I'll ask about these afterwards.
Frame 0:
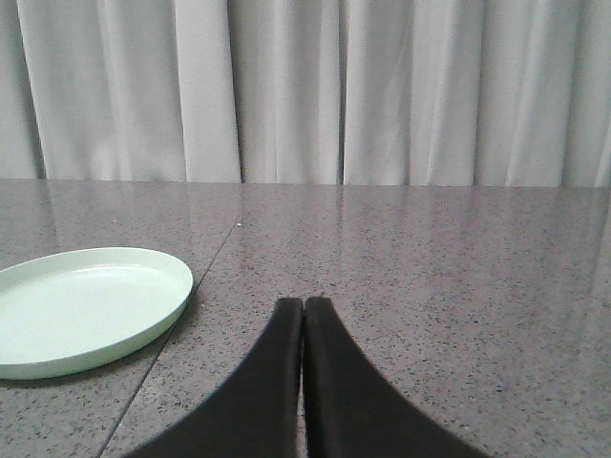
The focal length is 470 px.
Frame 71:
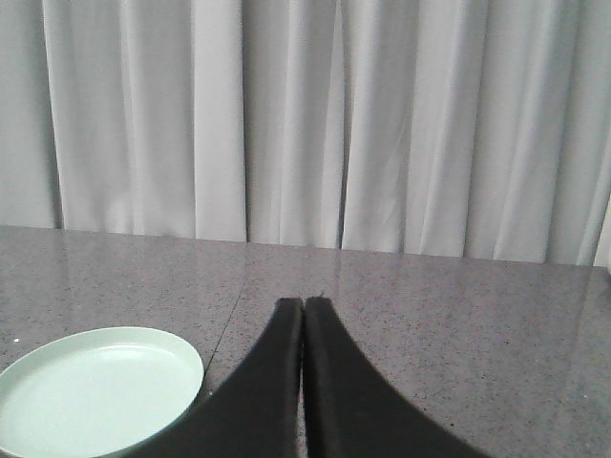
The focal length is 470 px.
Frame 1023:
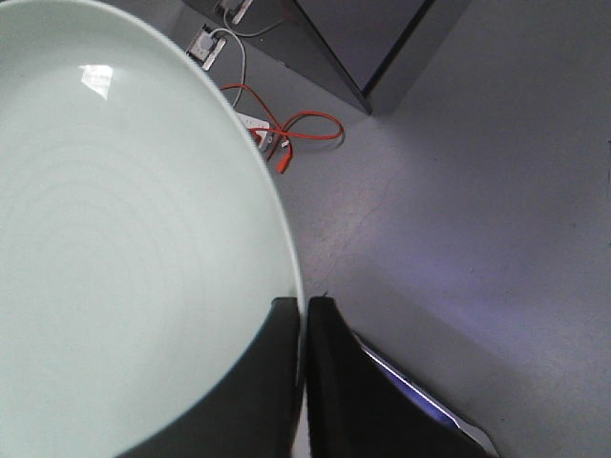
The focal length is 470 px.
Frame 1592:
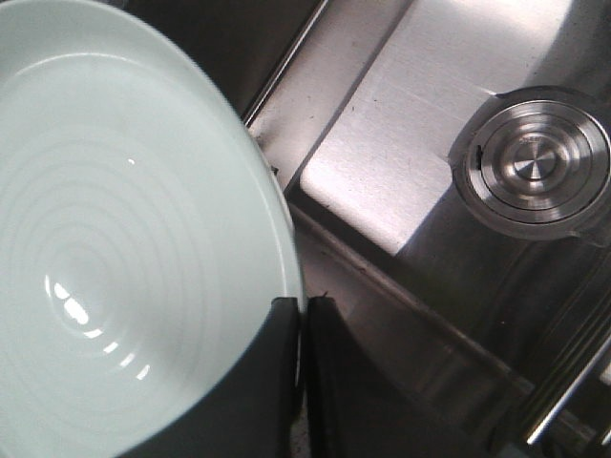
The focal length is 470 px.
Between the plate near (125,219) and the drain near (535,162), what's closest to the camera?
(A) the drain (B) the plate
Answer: B
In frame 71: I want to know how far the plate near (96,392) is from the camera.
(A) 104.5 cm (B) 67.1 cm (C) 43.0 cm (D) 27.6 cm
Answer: C
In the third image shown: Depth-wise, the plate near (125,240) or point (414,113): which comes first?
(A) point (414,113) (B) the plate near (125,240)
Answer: B
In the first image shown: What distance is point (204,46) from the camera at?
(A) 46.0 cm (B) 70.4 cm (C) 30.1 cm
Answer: B
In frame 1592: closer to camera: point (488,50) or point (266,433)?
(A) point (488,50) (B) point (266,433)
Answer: B
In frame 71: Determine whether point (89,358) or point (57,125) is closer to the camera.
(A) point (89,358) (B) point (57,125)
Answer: A
